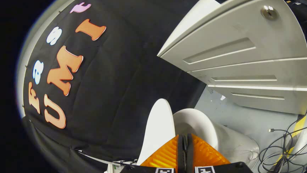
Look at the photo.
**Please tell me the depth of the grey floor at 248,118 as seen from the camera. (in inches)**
20.2 in

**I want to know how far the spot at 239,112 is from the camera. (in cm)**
60.1 cm

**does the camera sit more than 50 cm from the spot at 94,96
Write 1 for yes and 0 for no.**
1

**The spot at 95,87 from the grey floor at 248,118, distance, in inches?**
47.4 in

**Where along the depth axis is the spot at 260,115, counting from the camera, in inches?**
17.5 in

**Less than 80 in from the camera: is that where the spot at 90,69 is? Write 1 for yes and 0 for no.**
1

